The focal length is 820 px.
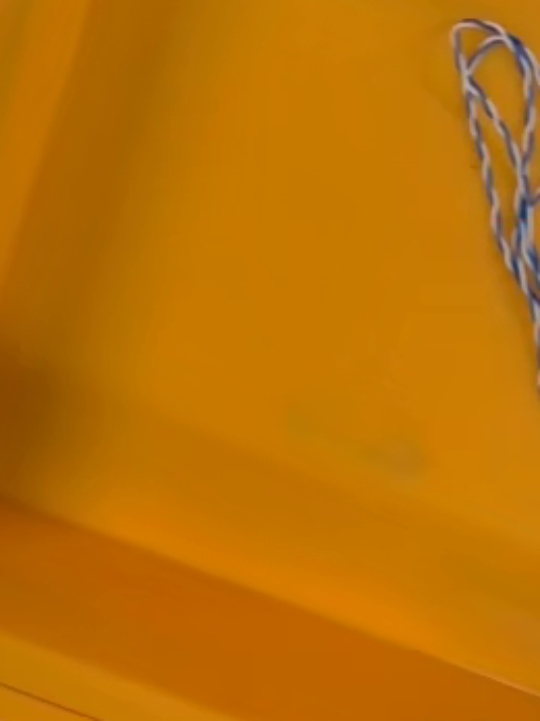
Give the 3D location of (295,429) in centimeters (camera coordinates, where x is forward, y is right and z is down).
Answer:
(27.6, 0.8, 2.3)

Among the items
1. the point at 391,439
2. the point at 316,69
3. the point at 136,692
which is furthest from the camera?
the point at 391,439

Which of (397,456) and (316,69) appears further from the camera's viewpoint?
(397,456)

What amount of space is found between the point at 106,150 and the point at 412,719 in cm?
20.4

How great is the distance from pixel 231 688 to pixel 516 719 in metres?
0.108

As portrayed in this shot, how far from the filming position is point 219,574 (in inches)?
11.35

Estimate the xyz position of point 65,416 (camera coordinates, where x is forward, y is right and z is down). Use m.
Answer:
(0.278, -0.070, 0.019)

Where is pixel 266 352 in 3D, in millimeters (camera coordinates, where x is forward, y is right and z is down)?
(271, -1, -3)

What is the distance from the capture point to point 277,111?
25.5cm

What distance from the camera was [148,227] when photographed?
0.864ft

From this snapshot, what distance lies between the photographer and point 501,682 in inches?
11.57

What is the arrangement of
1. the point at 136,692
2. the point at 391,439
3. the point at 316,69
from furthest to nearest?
the point at 391,439 → the point at 316,69 → the point at 136,692

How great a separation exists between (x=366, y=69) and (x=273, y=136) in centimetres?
3.5

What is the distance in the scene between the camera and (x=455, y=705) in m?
0.277

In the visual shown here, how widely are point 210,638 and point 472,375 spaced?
0.390 ft

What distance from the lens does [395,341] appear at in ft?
0.881

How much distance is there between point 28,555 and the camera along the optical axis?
0.263 metres

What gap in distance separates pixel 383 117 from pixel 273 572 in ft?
0.513

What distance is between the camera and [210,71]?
0.829 ft

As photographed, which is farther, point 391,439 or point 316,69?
point 391,439

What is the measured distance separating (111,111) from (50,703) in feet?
0.583

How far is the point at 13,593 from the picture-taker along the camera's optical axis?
0.795 feet
